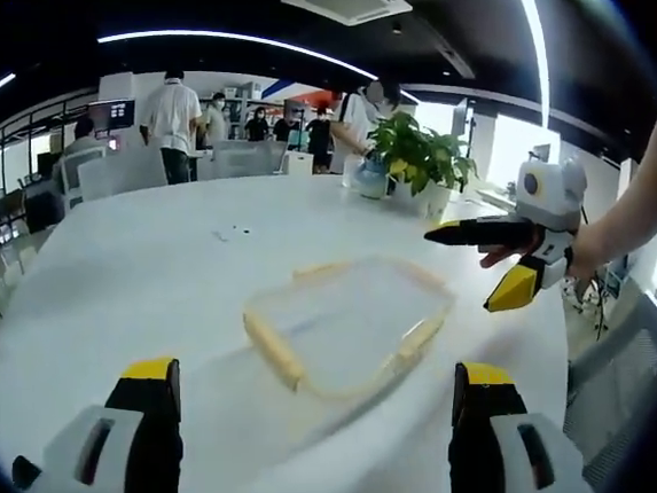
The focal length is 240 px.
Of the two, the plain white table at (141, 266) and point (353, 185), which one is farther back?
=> point (353, 185)
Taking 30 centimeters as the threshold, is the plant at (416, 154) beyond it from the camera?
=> yes
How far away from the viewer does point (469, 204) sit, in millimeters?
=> 1257 millimeters
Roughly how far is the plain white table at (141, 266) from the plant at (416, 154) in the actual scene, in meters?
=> 0.744 meters
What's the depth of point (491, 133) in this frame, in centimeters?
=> 404.0 centimeters
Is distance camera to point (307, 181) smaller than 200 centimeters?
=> yes
